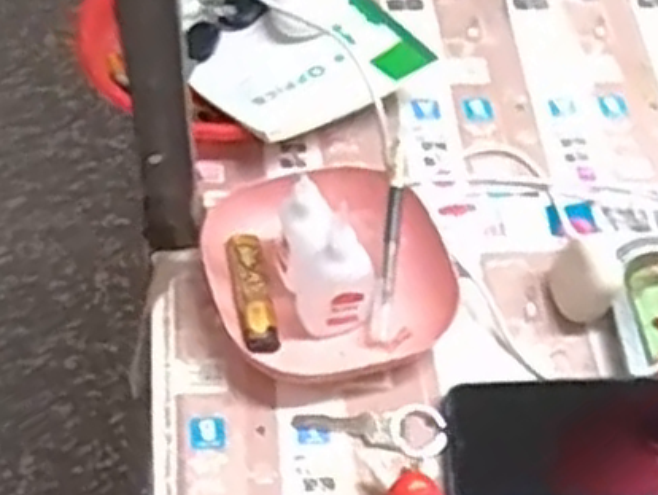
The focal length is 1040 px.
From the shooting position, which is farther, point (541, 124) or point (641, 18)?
point (641, 18)

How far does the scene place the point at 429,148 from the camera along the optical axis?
27.62 inches

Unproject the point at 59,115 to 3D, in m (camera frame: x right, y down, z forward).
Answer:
(-0.423, -0.207, 1.624)

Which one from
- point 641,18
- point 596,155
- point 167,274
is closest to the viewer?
point 167,274

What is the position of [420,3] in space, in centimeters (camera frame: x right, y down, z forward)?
(6.7, -18.0, 79.1)

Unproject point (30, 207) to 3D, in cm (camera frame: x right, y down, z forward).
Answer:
(-44.0, -5.9, 152.0)

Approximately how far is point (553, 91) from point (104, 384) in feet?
2.59

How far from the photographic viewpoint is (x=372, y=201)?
65.4 centimetres

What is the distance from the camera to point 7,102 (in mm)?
1651

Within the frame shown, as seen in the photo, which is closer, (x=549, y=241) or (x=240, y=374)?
(x=240, y=374)

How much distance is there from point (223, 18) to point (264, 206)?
16.2 centimetres

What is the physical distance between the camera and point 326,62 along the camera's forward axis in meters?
0.70

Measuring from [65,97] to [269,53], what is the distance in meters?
1.01

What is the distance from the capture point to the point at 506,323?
0.62 metres

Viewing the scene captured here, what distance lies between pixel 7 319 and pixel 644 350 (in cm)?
99.3

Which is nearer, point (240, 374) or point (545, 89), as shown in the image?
point (240, 374)

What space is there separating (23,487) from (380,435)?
81.1 cm

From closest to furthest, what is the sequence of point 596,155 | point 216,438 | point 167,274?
point 216,438 → point 167,274 → point 596,155

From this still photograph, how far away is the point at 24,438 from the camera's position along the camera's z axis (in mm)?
1286

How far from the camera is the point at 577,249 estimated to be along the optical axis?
62.7 cm

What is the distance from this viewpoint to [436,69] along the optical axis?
0.74 meters

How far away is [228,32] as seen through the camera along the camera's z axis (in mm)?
724

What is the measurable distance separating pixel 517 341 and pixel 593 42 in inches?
10.68
